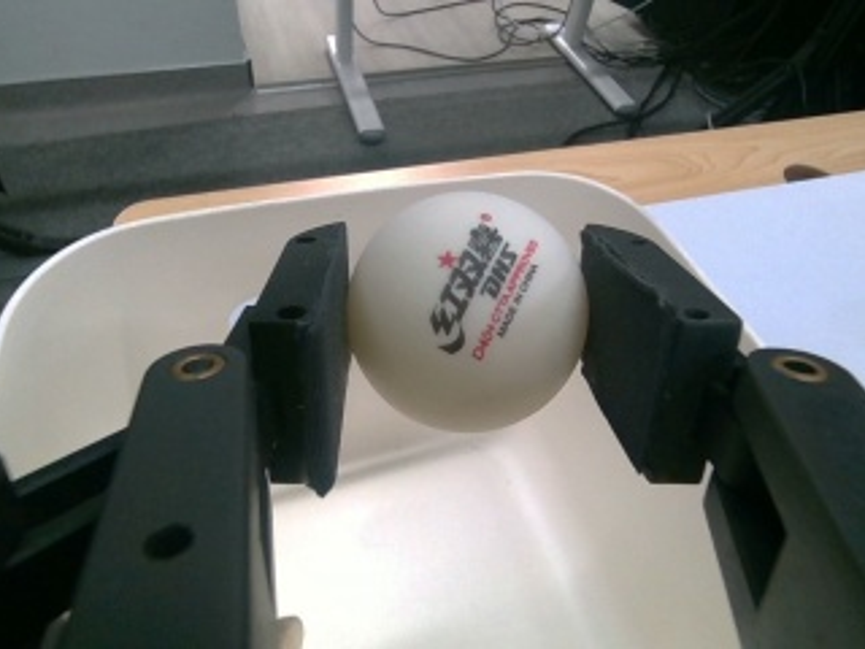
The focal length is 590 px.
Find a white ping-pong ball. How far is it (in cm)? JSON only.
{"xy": [468, 312], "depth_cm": 10.0}
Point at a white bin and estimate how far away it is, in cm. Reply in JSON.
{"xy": [58, 312], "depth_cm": 15.5}
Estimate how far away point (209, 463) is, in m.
0.061
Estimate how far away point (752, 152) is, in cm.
52.1
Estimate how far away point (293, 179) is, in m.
1.461
